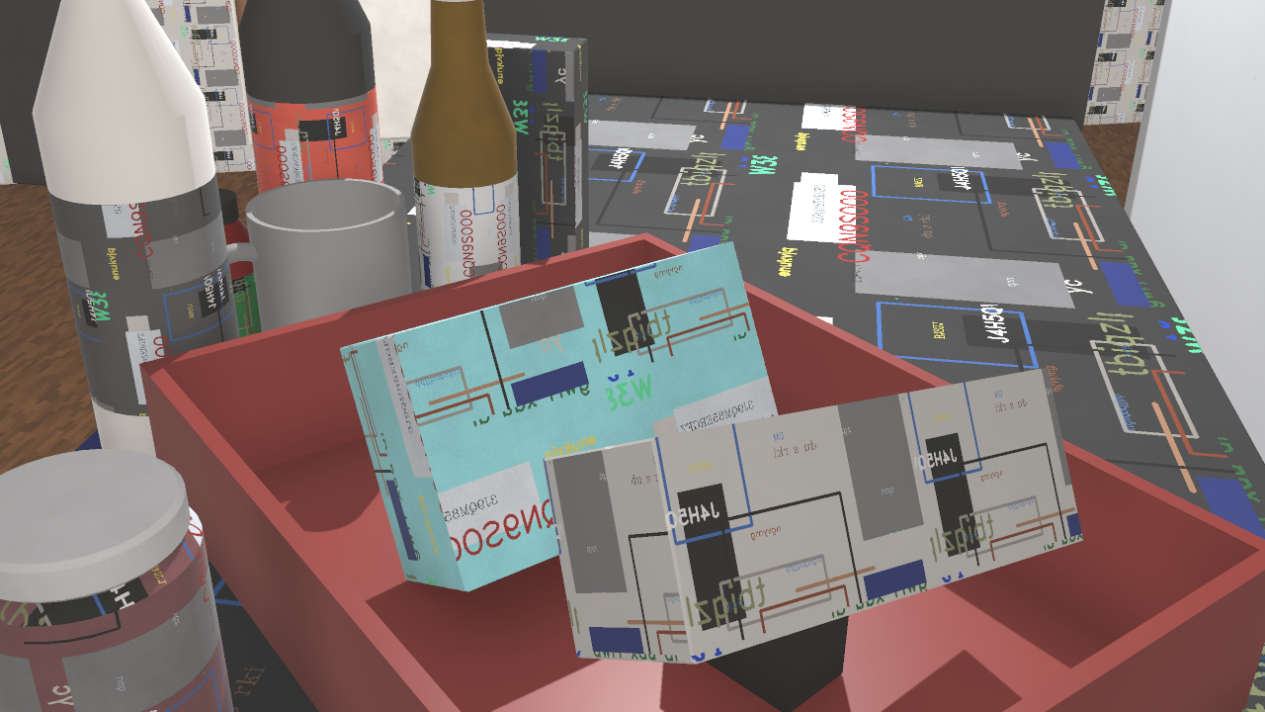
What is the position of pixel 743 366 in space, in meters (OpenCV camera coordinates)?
(0.052, 0.005, 0.596)

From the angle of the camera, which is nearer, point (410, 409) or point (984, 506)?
point (984, 506)

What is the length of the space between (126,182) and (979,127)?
878mm

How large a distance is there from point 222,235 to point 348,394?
103 mm

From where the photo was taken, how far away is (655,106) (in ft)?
4.200

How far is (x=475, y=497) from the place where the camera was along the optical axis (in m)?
0.518

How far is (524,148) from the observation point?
760 millimetres

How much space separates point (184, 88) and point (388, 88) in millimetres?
1628

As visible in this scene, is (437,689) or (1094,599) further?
(1094,599)

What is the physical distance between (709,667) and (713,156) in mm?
690

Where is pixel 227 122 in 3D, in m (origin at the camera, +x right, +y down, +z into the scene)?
(-1.198, -0.692, 3.736)

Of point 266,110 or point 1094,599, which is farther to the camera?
point 266,110

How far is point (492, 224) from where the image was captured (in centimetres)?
72.0

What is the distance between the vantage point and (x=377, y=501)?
2.046ft

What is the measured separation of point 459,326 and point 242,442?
18.0 centimetres

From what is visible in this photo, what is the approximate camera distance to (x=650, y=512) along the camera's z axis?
15.05 inches

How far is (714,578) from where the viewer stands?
38.2 cm

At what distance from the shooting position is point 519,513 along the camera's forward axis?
527 millimetres

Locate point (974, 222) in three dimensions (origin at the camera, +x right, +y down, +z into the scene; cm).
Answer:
(26.8, -10.4, 99.0)

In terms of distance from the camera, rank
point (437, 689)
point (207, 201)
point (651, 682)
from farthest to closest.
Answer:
1. point (207, 201)
2. point (651, 682)
3. point (437, 689)

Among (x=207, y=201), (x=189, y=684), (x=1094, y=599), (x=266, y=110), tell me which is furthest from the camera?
(x=266, y=110)

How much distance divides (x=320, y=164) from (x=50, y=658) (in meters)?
0.402

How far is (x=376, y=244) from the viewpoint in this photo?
2.253 feet
